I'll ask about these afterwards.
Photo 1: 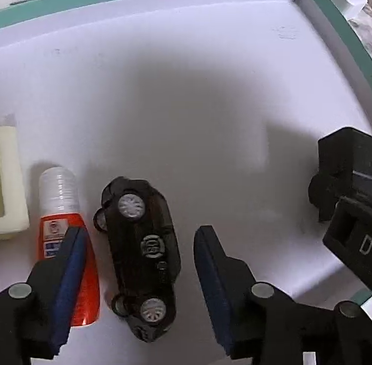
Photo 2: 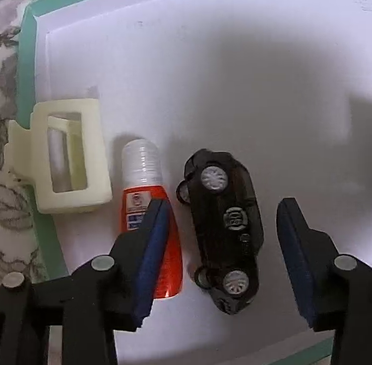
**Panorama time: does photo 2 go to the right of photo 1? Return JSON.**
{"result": "no"}

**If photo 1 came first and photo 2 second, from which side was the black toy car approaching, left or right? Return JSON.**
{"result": "left"}

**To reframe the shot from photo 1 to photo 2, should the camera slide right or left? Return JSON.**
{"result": "left"}

